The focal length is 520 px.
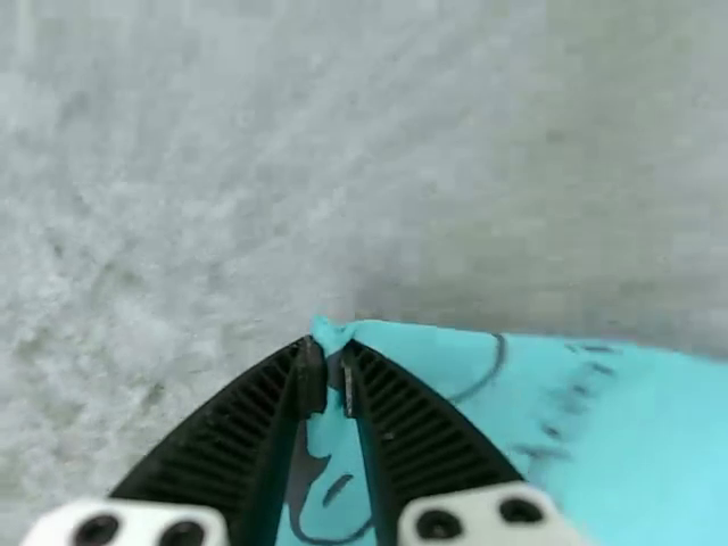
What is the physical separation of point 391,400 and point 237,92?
0.273 ft

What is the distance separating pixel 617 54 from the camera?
5.56 inches

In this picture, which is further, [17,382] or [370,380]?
[17,382]

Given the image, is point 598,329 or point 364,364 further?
point 598,329

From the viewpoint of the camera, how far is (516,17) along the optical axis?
136 mm

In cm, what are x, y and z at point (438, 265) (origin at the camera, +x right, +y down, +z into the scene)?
(2.5, 0.0, 14.5)

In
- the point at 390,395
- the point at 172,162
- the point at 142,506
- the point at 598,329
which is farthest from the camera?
the point at 598,329

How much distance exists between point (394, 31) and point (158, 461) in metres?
0.112

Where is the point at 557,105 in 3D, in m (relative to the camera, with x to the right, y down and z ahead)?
(0.056, -0.044, 0.141)

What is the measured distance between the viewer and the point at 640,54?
14.2 cm

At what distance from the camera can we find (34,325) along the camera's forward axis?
138mm

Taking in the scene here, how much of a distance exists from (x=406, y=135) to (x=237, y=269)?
57 millimetres

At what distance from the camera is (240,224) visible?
0.445 ft

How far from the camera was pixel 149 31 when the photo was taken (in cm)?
12.4

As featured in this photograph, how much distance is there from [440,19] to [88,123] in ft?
0.302

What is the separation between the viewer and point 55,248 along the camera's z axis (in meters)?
0.135

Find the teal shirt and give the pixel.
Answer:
[570, 421]

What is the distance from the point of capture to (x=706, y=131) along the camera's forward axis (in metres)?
0.146
